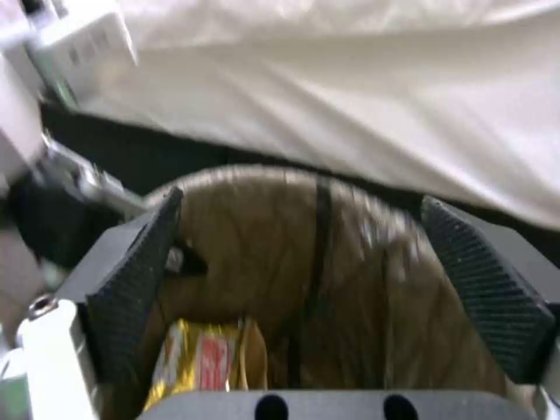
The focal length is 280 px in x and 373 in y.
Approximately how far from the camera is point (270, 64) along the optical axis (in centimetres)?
27.8

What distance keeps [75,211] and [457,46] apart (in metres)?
0.321

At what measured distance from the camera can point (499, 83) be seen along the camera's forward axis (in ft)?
0.910

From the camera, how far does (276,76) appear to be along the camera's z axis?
28.3 centimetres

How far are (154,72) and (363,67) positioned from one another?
21.2 centimetres

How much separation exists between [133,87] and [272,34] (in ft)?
0.540

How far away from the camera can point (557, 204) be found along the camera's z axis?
297mm

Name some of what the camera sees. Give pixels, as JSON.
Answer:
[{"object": "brown liner", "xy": [361, 263]}]

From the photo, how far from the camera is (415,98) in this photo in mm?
284

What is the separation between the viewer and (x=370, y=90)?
0.282 metres

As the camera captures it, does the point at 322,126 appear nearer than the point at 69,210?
No

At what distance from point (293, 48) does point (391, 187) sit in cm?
16.7

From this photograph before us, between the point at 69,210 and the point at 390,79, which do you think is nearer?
the point at 69,210

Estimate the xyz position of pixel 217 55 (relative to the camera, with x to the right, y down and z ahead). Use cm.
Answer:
(-6.1, -11.4, 27.4)

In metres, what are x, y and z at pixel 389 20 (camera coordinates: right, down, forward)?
(0.102, -0.133, 0.261)

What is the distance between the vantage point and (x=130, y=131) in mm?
343

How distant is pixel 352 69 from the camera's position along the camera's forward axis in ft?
0.909
